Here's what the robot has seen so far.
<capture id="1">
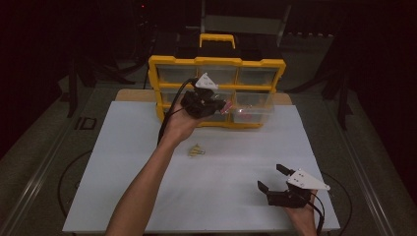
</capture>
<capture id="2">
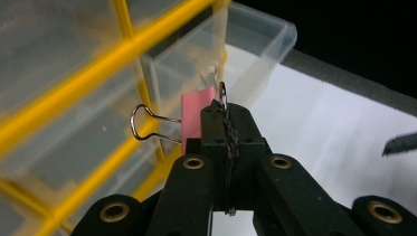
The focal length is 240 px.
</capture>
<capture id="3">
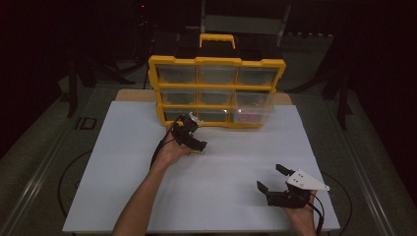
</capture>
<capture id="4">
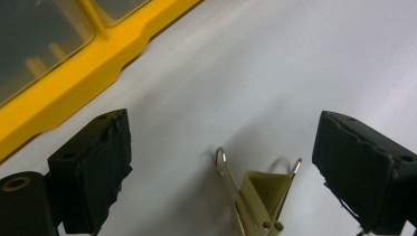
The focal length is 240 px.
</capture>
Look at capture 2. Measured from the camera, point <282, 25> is 233 mm away.
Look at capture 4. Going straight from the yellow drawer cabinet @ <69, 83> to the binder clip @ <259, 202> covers 113 mm.
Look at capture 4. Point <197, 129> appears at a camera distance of 148 mm.
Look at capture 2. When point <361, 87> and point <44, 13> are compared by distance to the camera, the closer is point <44, 13>.
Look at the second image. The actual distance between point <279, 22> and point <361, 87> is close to 1237 mm.
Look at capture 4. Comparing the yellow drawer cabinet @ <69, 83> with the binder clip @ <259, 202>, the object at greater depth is the yellow drawer cabinet.
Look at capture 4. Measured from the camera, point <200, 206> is 135 mm away.
